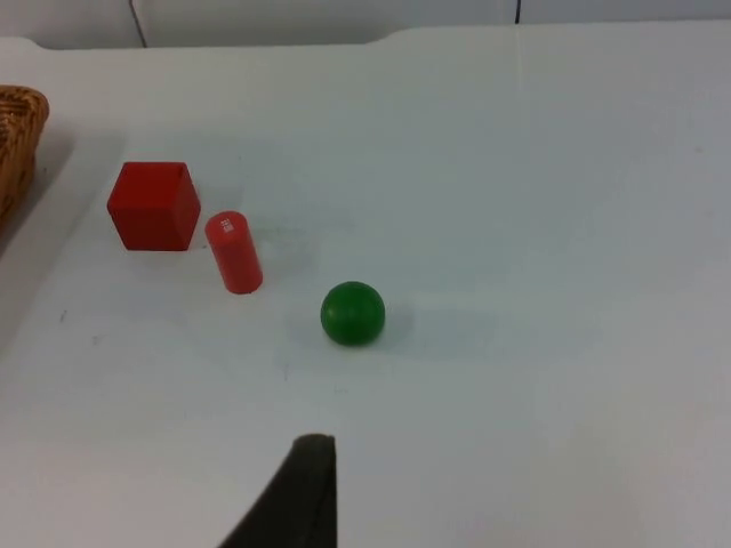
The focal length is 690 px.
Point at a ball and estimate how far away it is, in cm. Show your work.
Pixel: (352, 314)
Endpoints: (320, 313), (385, 313)
Size in pixels = 385 - 320 = 65 px
Physical size ≈ 4.3 cm
Distance = focal length × physical size / size in pixels = 690 × 4.3 / 65 = 45.6 cm
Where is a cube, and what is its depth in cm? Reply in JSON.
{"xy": [154, 204], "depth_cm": 50.5}
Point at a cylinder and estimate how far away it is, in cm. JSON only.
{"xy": [234, 252], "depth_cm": 47.8}
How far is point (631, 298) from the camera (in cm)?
48.8
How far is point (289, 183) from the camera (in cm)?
58.8
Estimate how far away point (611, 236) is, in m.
0.53
